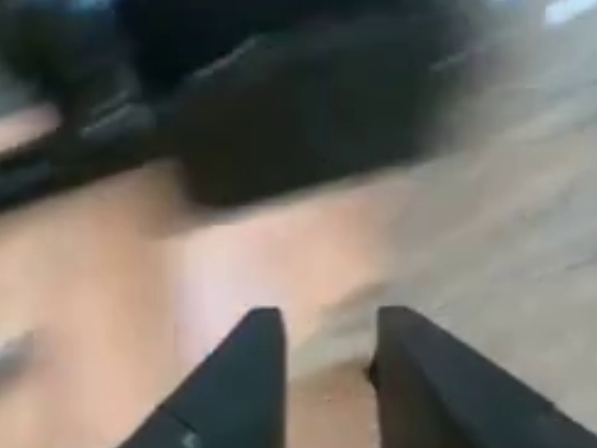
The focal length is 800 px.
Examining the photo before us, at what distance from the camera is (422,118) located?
24.8 centimetres

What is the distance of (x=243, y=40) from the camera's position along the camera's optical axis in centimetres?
30.0

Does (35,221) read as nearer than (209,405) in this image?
No

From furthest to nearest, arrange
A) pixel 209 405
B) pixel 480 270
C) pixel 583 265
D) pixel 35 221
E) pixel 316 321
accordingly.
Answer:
pixel 35 221
pixel 316 321
pixel 480 270
pixel 583 265
pixel 209 405

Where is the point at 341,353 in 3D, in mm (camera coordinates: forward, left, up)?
(431, -23, -69)

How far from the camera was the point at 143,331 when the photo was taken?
47.4 cm

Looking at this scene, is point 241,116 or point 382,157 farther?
point 382,157

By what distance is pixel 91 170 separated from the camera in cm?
63.2

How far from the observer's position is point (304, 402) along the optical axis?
1.336 ft

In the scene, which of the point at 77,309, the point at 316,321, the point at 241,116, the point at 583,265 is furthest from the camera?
the point at 77,309

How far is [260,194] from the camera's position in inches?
9.50

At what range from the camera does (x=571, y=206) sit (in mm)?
241

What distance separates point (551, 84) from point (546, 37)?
1.4 cm

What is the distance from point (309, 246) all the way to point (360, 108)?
28.4 cm

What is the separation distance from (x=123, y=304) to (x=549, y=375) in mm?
295

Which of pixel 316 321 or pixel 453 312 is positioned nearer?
pixel 453 312

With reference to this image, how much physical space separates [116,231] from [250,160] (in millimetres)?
360

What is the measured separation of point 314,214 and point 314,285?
75mm

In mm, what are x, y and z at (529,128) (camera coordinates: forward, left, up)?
(250, -72, 30)

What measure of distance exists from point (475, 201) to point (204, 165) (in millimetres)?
115

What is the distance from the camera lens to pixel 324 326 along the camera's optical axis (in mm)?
450

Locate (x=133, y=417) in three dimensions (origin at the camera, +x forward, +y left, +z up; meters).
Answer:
(0.420, 0.087, -0.101)

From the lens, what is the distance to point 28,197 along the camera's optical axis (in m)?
0.62
